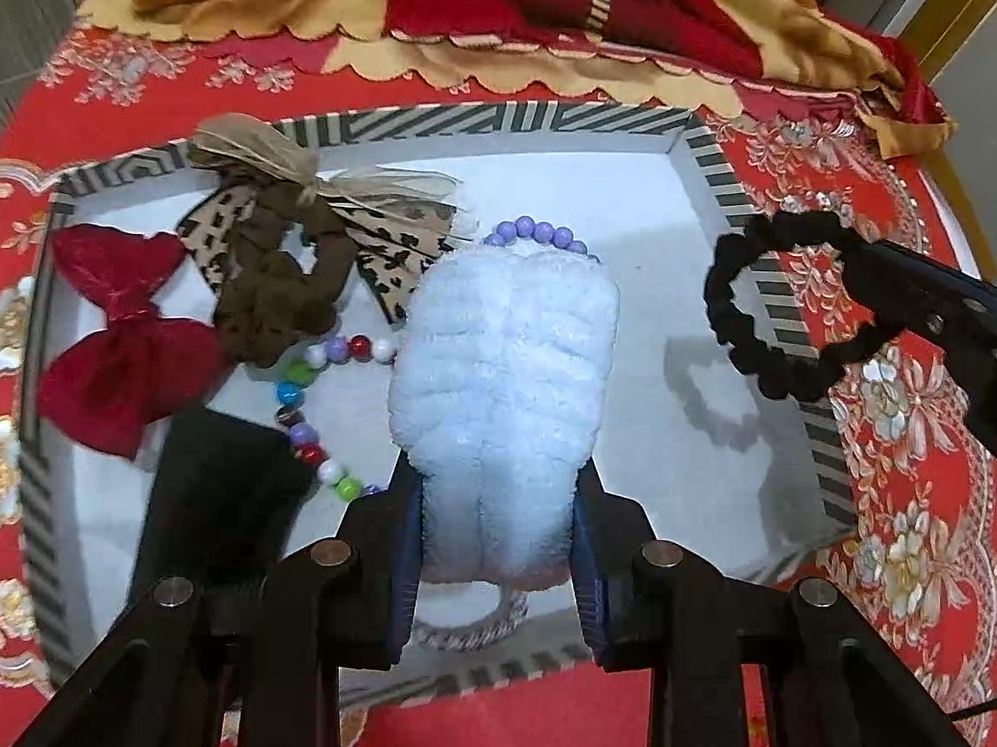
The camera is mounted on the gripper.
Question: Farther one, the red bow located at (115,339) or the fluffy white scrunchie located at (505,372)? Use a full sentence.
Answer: Between the red bow located at (115,339) and the fluffy white scrunchie located at (505,372), the object deeper in the scene is the red bow.

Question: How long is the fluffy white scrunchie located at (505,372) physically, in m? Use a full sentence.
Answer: Judging from the image, the fluffy white scrunchie located at (505,372) is about 0.071 metres long.

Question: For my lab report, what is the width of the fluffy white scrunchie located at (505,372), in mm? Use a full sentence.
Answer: The fluffy white scrunchie located at (505,372) has a width of 44 millimetres.

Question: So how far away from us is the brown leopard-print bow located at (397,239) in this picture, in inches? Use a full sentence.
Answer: From the viewpoint of this photo, the brown leopard-print bow located at (397,239) is 8.2 inches away.

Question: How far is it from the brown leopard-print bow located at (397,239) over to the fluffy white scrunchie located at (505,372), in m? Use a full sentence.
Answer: The segment joining the brown leopard-print bow located at (397,239) and the fluffy white scrunchie located at (505,372) has a length of 0.121 metres.

